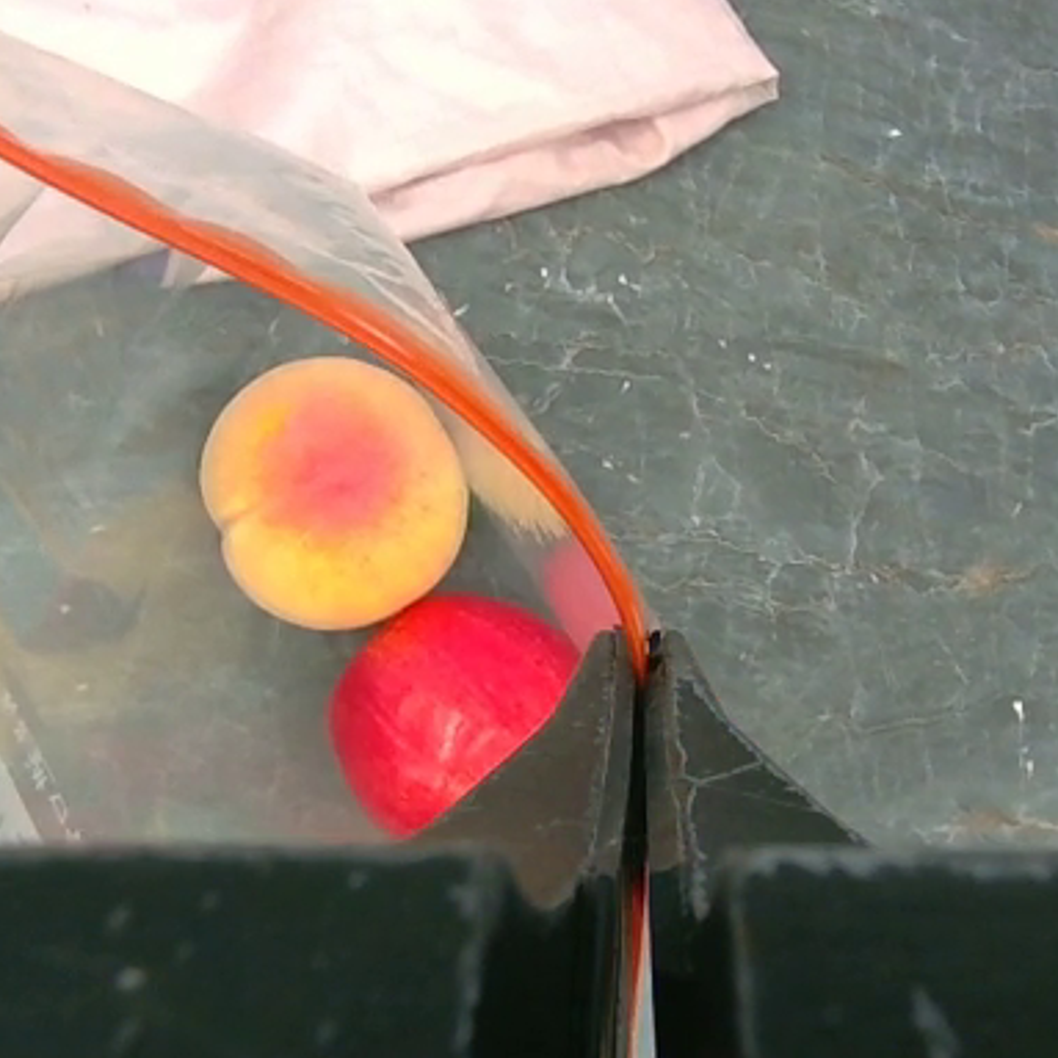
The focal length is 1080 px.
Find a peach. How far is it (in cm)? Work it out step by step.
Position in the image: (332, 476)
Edge pixels: (290, 362), (380, 620)
Size in pixels = sqrt((380 - 290)**2 + (620 - 362)**2) = 273 px
Actual size ~ 8.5 cm
Depth = focal length * actual size / size in pixels = 1080 * 8.5 / 273 = 33.6 cm
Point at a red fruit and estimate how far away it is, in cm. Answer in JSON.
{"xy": [468, 672], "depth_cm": 32.0}
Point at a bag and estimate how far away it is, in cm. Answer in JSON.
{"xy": [191, 437], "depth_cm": 35.8}
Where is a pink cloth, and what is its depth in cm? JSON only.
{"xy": [484, 37], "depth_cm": 39.1}
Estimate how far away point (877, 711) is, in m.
0.43
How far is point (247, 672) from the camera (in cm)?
35.8
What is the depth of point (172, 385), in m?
0.36
